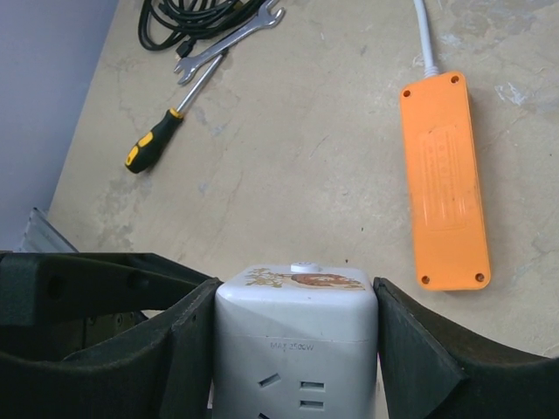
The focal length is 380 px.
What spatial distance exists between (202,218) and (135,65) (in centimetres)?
28.3

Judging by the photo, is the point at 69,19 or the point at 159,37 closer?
the point at 159,37

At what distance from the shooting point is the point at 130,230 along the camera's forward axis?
52.8 cm

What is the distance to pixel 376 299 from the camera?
0.120 meters

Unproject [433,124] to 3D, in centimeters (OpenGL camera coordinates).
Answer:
(11.5, 6.4, -27.6)

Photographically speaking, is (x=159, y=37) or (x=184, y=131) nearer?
(x=184, y=131)

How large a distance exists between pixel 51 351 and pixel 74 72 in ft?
2.044

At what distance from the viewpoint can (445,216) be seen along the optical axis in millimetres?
263

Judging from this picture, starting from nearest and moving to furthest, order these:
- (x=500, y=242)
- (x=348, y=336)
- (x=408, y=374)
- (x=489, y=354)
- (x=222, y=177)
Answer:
(x=489, y=354) → (x=408, y=374) → (x=348, y=336) → (x=500, y=242) → (x=222, y=177)

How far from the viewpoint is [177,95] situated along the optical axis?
0.505 meters

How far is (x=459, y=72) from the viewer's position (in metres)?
0.270

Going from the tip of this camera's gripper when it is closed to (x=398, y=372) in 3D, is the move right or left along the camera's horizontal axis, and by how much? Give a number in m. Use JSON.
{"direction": "right", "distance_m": 0.024}

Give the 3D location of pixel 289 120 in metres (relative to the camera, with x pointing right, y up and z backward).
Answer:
(0.011, 0.093, -0.394)

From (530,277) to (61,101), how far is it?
699 millimetres

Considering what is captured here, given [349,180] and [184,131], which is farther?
[184,131]

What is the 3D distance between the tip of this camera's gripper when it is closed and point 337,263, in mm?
200

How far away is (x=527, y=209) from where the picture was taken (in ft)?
0.851

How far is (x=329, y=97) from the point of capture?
369 mm

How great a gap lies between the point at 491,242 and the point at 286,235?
0.184m

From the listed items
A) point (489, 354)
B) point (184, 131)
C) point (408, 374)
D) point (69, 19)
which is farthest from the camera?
point (69, 19)

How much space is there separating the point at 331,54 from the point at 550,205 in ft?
0.782

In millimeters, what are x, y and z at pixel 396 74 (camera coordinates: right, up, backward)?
(105, 120, -332)

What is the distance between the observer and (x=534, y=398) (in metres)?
0.045

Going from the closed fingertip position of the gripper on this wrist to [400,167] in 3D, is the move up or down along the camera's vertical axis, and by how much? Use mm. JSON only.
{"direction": "up", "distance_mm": 64}

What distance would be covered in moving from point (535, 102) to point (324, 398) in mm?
265

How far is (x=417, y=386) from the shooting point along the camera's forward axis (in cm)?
8.2

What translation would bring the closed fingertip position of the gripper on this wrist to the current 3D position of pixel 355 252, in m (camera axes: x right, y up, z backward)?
(0.061, -0.010, -0.184)
